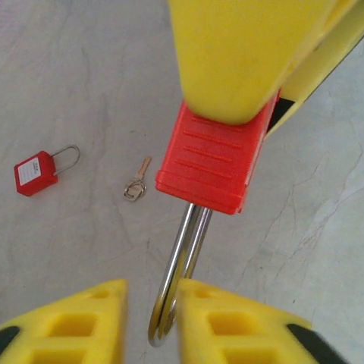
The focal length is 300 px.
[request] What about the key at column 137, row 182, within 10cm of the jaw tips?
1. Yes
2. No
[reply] 2
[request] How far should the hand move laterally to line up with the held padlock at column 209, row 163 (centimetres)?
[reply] right 1.3cm
